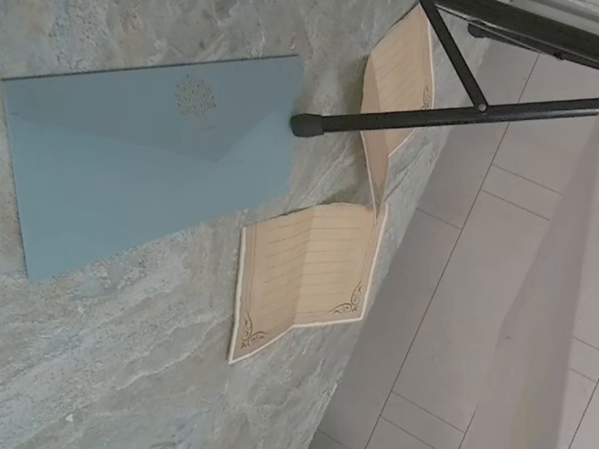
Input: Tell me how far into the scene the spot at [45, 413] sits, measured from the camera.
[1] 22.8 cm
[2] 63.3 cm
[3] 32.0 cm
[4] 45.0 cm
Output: [4] 45.0 cm
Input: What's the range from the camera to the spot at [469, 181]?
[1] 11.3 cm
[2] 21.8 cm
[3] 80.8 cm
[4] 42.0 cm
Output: [3] 80.8 cm
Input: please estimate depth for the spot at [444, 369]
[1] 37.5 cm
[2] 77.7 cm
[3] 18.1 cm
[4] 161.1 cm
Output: [2] 77.7 cm
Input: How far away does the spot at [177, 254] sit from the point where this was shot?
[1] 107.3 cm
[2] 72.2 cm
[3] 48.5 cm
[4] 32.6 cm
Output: [3] 48.5 cm
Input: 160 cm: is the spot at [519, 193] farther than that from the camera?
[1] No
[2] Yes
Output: [1] No
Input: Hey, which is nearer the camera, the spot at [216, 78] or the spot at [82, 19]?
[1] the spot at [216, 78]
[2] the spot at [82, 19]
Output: [2] the spot at [82, 19]
